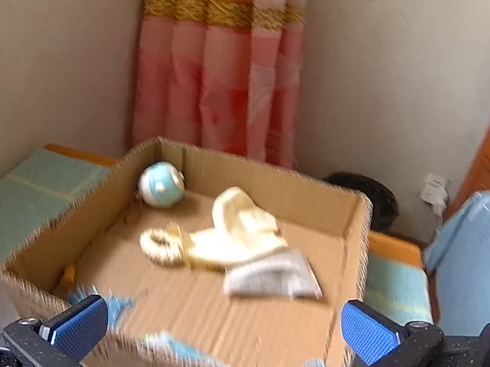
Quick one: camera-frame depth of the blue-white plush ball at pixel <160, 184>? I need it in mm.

Roughly 380 mm from the viewpoint.

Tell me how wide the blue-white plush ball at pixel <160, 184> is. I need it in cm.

That'd be about 4.9 cm.

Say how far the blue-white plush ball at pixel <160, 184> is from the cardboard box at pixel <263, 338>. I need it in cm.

Best guess: 19.1 cm.

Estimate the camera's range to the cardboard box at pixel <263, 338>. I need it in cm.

Estimated at 29.1 cm.

